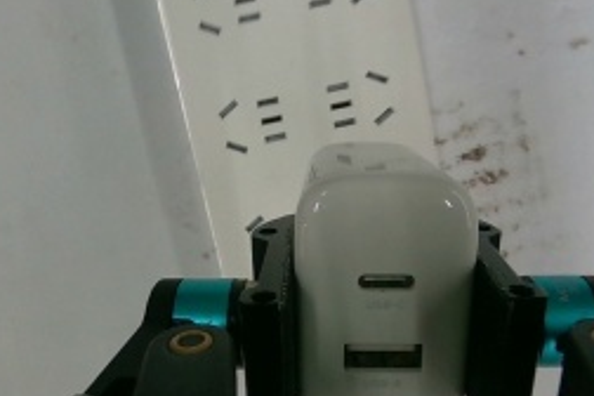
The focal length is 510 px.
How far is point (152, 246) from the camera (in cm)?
21.6
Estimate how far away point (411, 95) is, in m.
0.18
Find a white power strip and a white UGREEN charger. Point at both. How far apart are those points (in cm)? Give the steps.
White power strip: at (288, 22), depth ≈ 17.3 cm
White UGREEN charger: at (385, 222), depth ≈ 8.3 cm
Gap across the image ≈ 7.2 cm
Depth gap = 17.3 − 8.3 = 9.0 cm
Total distance = √(gap across the image² + depth gap²) = √(7.2² + 9.0²) = 11.5 cm
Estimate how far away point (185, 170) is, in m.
0.21
